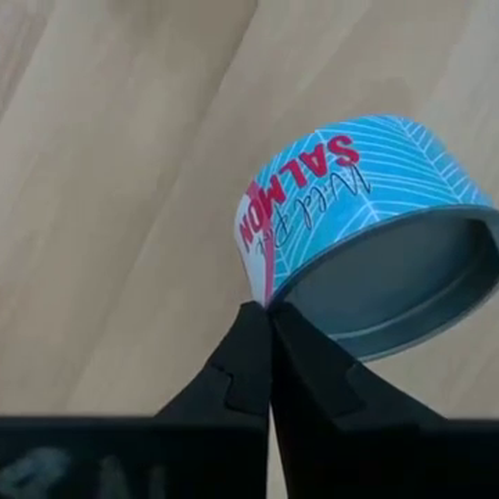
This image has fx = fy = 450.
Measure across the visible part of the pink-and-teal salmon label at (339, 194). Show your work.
Actual span ≈ 5.3 cm
Endpoints: (237, 240), (444, 149)
Span in the image = √((444 - 237)² + (240 - 149)²) = 226 px
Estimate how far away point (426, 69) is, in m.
0.162
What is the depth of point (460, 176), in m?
0.098
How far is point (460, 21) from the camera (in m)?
0.160
